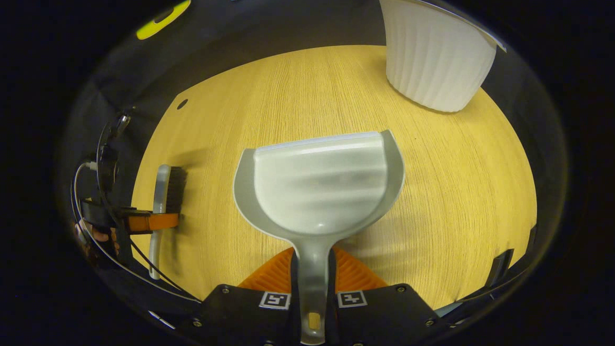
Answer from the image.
Please tell me whether the surface at (x=214, y=129) or the surface at (x=444, y=143) is farther from the camera.

surface at (x=214, y=129)

Compute the depth difference, the surface at (x=187, y=248) minus the surface at (x=429, y=281). [cm] Number only.

8.1

How far is the surface at (x=187, y=248) located from the surface at (x=429, y=281)? [cm] Number only.

34.2

please estimate depth for the surface at (x=306, y=205)
[cm] Number only.

17.0

